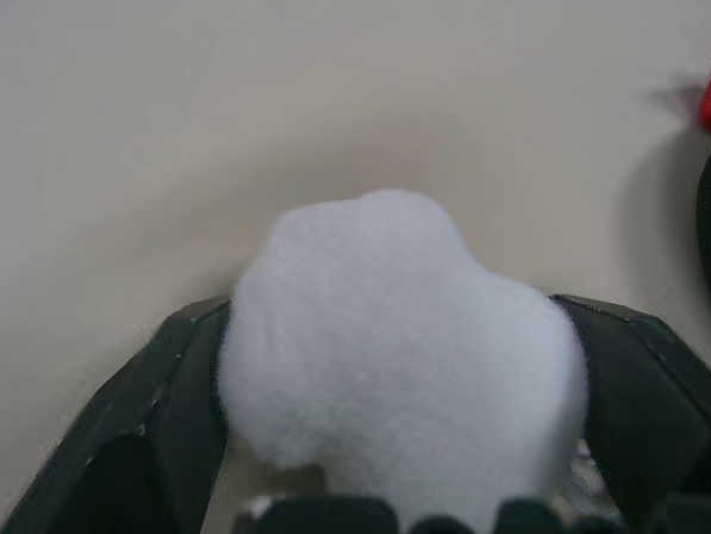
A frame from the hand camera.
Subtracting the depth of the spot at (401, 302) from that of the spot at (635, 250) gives 0.054 metres.
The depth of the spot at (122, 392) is 0.064 metres.
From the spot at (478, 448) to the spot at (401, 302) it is 0.025 metres.
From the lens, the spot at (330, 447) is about 0.072 metres away.
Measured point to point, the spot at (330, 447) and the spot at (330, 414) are 0.006 metres apart.
